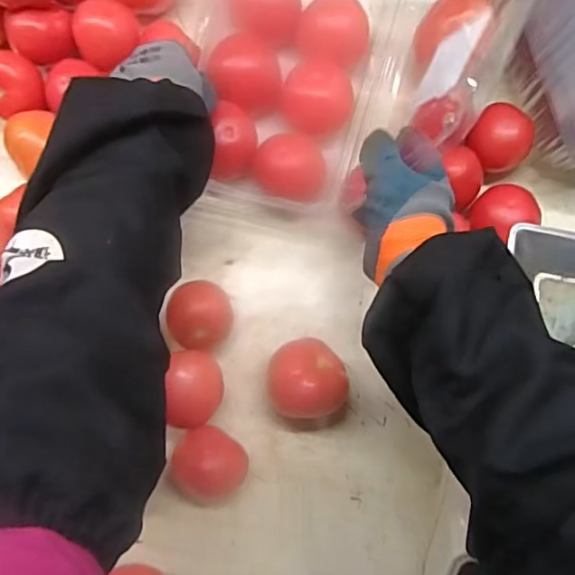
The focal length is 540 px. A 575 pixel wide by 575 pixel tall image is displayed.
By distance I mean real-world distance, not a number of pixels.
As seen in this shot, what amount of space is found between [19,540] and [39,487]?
0.073ft

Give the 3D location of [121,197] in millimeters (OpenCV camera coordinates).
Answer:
(-107, -55, 353)

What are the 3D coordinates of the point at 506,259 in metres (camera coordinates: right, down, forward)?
(0.148, -0.016, 0.376)

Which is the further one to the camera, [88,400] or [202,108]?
[202,108]

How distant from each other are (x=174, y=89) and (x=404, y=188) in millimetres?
173

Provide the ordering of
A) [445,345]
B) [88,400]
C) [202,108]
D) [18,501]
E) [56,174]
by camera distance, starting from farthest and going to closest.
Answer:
[202,108] → [56,174] → [445,345] → [88,400] → [18,501]

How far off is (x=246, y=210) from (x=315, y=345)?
0.168m

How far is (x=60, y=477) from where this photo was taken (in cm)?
22.8

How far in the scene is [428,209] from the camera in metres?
0.392

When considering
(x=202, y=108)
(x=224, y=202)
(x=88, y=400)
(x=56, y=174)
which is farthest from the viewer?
(x=224, y=202)

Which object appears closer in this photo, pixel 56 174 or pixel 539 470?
pixel 539 470

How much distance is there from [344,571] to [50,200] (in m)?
0.418

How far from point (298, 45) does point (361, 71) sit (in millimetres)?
68

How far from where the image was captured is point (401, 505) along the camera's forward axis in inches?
20.12

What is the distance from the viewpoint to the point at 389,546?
0.503m

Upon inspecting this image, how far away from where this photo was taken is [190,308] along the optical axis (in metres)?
0.480

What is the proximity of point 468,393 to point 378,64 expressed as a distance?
35.8 centimetres

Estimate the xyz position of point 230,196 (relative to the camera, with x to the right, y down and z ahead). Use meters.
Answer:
(-0.059, -0.089, 0.567)

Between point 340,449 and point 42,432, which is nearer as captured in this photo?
point 42,432

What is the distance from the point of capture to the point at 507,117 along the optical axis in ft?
1.796

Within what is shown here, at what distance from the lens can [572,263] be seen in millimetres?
445

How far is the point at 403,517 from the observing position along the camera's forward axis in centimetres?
50.9

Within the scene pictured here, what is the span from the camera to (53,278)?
299mm
